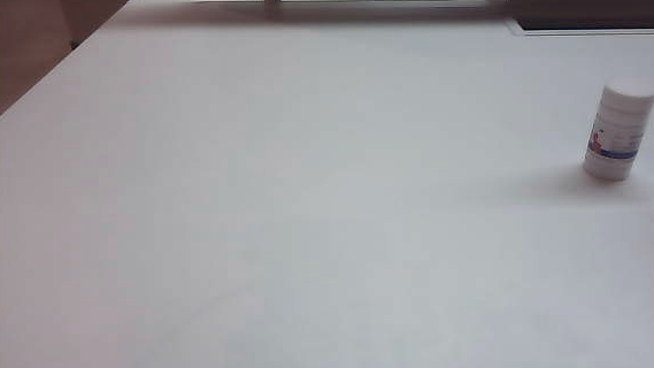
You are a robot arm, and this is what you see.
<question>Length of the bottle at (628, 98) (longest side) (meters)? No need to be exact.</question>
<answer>0.07 meters</answer>
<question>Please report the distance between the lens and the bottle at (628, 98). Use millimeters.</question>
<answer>333 millimeters</answer>
